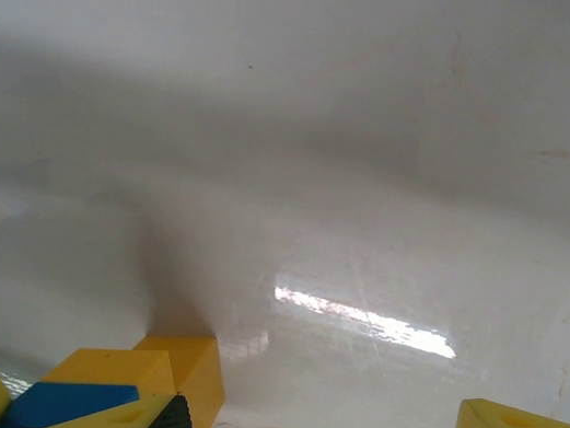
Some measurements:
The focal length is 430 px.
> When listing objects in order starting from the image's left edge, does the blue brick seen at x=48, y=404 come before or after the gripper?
before
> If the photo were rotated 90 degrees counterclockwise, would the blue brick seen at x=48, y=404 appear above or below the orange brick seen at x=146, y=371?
below
